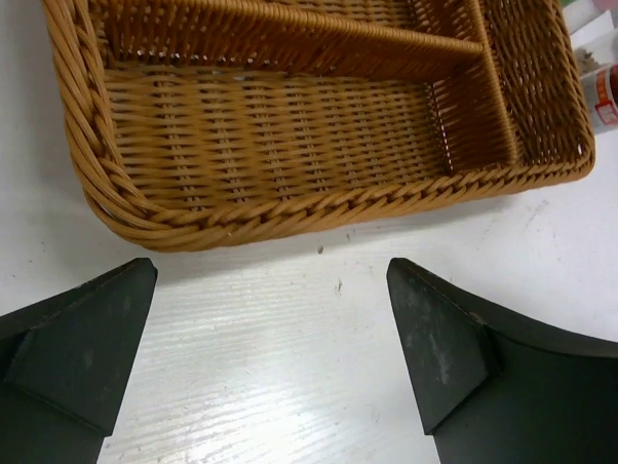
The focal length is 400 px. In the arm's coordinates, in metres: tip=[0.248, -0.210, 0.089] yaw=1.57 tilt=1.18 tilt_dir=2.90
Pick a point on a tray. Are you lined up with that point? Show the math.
Tray: pixel (167, 223)
Where the gripper would land if lowered straight down: (199, 283)
Offset right in the image ≈ -0.035 m
Offset up in the image ≈ 0.016 m
Image right, in the arm's axes = (cos(yaw), sin(yaw)) = (cos(1.57), sin(1.57)) = (0.001, 1.000)
Image up, in the arm's axes = (-sin(yaw), cos(yaw)) = (-1.000, 0.001)
Move = offset right · image right + offset up · image up = -0.035 · (0.001, 1.000) + 0.016 · (-1.000, 0.001) = (-0.016, -0.035) m
Target = tip + move = (0.248, -0.210) + (-0.016, -0.035) = (0.232, -0.245) m
Distance to move = √((-0.016)² + (-0.035)²) = 0.038 m
Lined up (within 0.02 m)? 0.038 ≥ 0.02, so no
